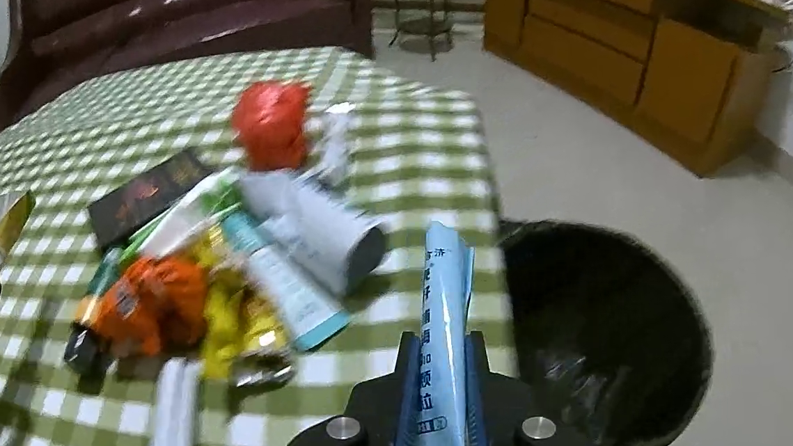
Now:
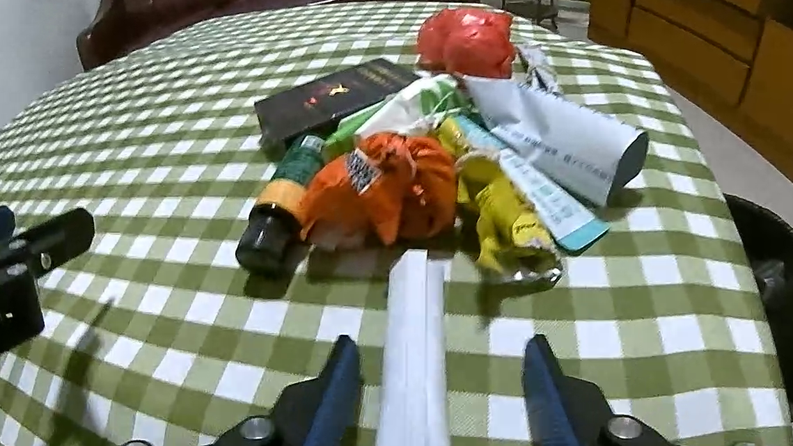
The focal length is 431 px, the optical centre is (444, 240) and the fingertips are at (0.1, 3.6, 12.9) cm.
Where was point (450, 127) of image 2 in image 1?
[213, 234]
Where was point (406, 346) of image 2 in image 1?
[160, 444]
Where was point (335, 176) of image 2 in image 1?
[110, 304]
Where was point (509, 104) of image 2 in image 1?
[275, 198]
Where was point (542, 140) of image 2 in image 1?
[298, 235]
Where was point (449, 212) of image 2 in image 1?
[198, 325]
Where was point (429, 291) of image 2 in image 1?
[183, 394]
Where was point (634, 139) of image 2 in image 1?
[362, 236]
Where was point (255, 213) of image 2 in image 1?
[73, 326]
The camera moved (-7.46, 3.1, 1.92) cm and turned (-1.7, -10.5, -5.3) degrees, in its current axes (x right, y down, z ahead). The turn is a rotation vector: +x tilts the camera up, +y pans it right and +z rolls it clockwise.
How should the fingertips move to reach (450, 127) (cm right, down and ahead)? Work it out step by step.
Same point in image 1: (213, 234)
Lens distortion: too large to triangulate
Estimated depth: about 17.5 cm
Right of the camera = (x - centre x) * depth / focal length = (450 - 444) * 17.5 / 431 = 0.2 cm
Down from the camera = (y - centre y) * depth / focal length = (127 - 240) * 17.5 / 431 = -4.6 cm
Offset = (right, down, depth) - fingertips = (0.2, -4.6, 17.5) - (0.1, 3.6, 12.9) = (0.1, -8.2, 4.6) cm
If I closed now, would that point be between the fingertips? no
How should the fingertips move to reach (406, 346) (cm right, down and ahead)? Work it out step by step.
Same point in image 1: (160, 444)
Lens distortion: too large to triangulate
Estimated depth: about 11.9 cm
Right of the camera = (x - centre x) * depth / focal length = (406 - 444) * 11.9 / 431 = -1.0 cm
Down from the camera = (y - centre y) * depth / focal length = (346 - 240) * 11.9 / 431 = 2.9 cm
Offset = (right, down, depth) - fingertips = (-1.0, 2.9, 11.9) - (0.1, 3.6, 12.9) = (-1.1, -0.7, -1.0) cm
If I closed now, would that point be between the fingertips? yes
